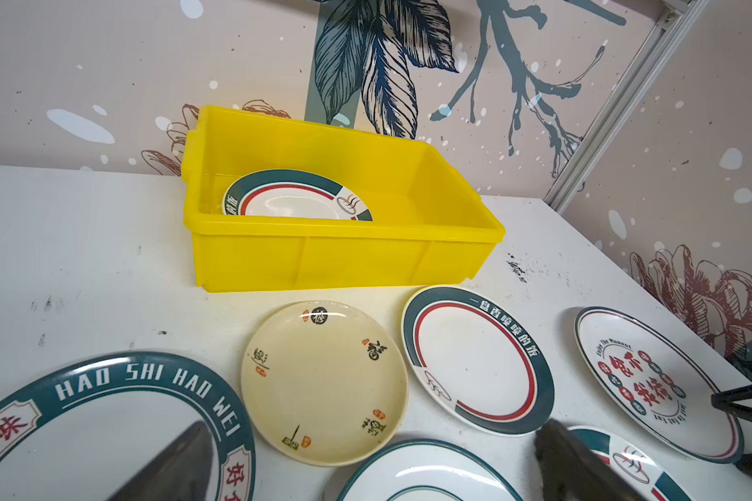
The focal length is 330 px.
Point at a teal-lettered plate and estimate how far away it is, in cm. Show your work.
Pixel: (291, 194)
Opposite edges: (227, 191), (357, 196)
Apparent span = sqrt((357 - 227)**2 + (196 - 191)**2) = 130 px
Real span ~ 18.5 cm
Distance from the camera = focal length * real span / apparent span = 330 * 18.5 / 130 = 47.0 cm
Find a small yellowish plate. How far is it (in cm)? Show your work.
Pixel: (323, 372)
Opposite edges: (241, 383), (407, 383)
Apparent span = 407 - 241 = 166 px
Real span ~ 14.8 cm
Distance from the camera = focal length * real span / apparent span = 330 * 14.8 / 166 = 29.4 cm
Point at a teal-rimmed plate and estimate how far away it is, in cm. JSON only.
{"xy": [425, 496], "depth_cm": 26.0}
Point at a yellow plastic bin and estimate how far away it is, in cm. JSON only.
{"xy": [432, 235], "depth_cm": 38.0}
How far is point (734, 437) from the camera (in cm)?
38.8
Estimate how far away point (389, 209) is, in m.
0.572
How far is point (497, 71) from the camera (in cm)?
59.6
